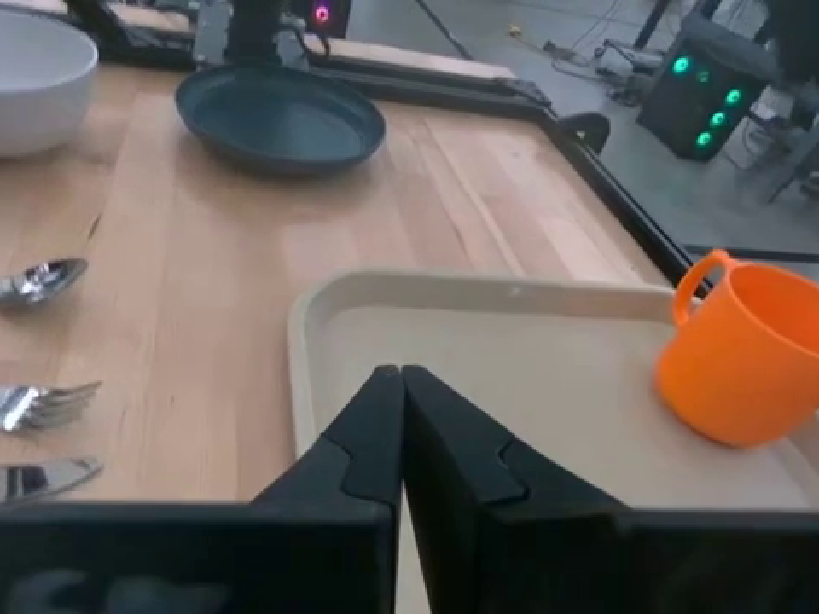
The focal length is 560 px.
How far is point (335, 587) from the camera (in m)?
0.035
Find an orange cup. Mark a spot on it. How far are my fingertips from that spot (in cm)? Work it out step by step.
Where the fingertips would meet: at (396, 400), depth: about 10.9 cm
Orange cup: at (758, 355), depth: about 31.2 cm
Forward = object depth - fingertip depth = 31.2 - 10.9 = 20.3 cm
Right of the fingertips: about 22.6 cm
Down from the fingertips: about 0.9 cm
Total distance = sqrt(forward^2 + right^2 + down^2) = sqrt(20.3^2 + 22.6^2 + 0.9^2) = 30.4 cm
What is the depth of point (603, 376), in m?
0.381
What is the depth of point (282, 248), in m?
0.414
